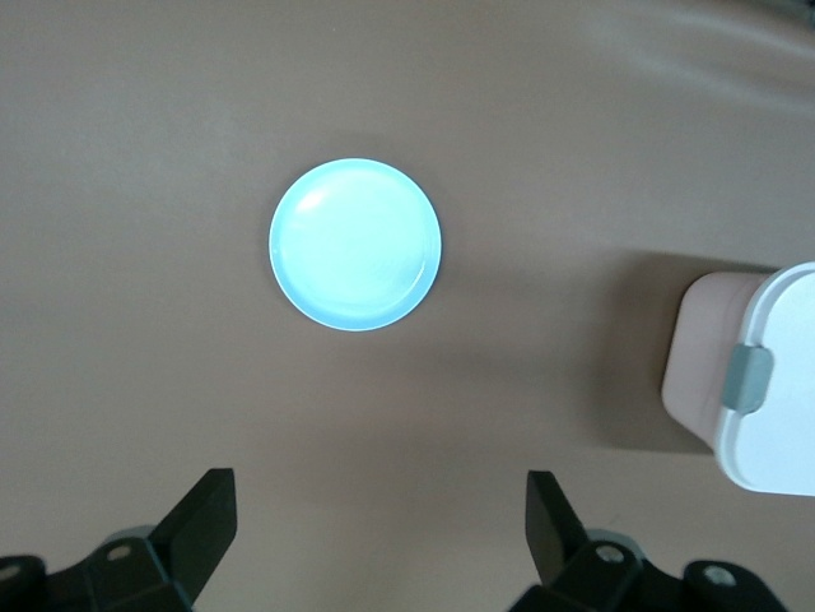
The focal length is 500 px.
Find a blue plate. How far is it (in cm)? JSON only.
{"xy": [354, 236], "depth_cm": 54.7}
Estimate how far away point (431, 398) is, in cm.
59.8
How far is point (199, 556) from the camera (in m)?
0.127
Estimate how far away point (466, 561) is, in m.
0.645
